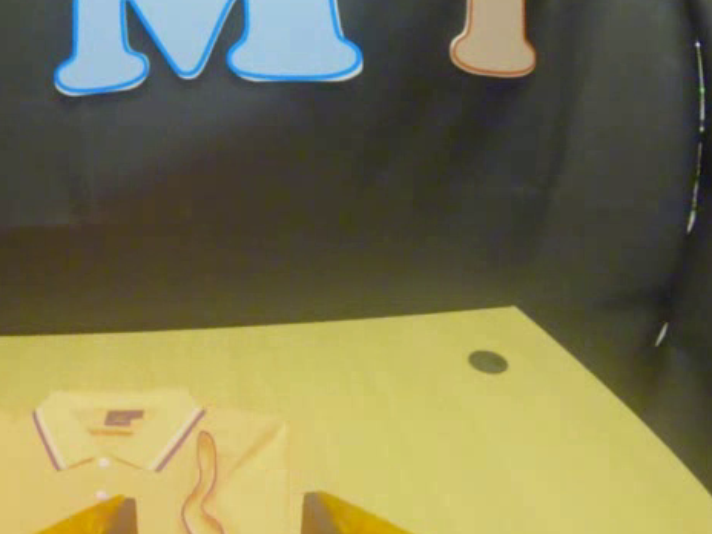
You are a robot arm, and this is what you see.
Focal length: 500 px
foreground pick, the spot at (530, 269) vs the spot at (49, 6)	the spot at (49, 6)
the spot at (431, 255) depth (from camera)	69.0 centimetres
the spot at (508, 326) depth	71.4 centimetres
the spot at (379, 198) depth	62.6 centimetres
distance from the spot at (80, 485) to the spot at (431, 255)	54.3 centimetres
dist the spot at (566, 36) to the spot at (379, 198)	41.1 centimetres
